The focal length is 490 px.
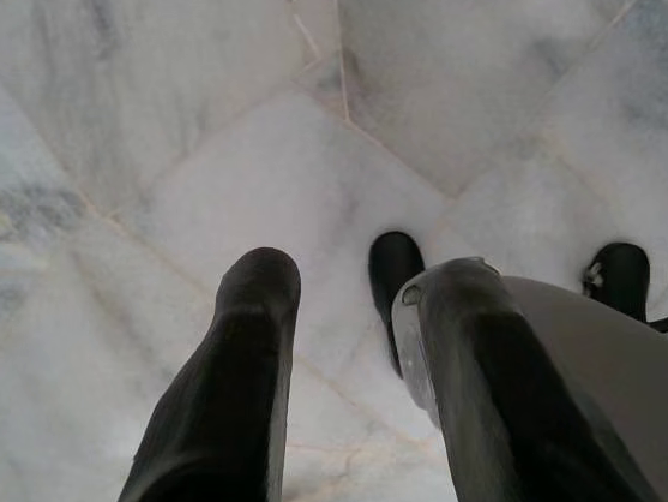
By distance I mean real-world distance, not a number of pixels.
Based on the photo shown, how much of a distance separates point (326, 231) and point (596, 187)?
0.339 metres

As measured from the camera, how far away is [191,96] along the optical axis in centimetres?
63.1

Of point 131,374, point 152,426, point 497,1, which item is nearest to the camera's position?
point 152,426

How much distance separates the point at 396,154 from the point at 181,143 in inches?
10.91

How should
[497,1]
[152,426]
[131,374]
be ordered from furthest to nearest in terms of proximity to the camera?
[131,374]
[497,1]
[152,426]

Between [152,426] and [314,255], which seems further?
[314,255]

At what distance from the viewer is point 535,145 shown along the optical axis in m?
0.613

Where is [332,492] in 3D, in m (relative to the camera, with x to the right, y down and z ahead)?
(-0.002, 0.330, 0.657)

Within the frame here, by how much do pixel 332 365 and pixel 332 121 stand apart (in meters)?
0.315

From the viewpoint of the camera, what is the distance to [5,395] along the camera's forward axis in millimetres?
684

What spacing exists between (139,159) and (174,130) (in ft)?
0.198

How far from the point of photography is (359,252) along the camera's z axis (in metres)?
0.633

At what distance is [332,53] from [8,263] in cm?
52.2

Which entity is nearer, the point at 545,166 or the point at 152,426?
the point at 152,426

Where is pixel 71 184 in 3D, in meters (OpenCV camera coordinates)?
(-0.352, -0.089, 0.650)

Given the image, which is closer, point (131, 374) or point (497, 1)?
point (497, 1)

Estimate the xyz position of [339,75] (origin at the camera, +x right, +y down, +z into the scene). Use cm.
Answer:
(0.7, -21.9, 61.9)

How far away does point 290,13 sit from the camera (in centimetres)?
61.7

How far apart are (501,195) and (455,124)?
106 millimetres

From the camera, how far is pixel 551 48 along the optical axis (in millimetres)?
605

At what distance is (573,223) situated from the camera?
0.616 m

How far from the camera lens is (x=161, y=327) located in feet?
2.155

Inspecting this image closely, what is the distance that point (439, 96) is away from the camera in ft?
2.015
